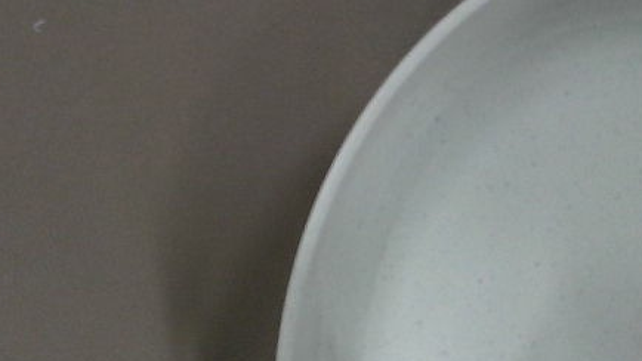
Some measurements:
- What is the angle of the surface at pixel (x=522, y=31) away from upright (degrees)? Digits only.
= 53
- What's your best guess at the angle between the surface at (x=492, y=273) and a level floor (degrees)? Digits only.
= 1
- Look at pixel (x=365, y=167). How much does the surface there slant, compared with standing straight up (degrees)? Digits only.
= 48
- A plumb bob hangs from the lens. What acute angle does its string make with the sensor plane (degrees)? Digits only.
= 77
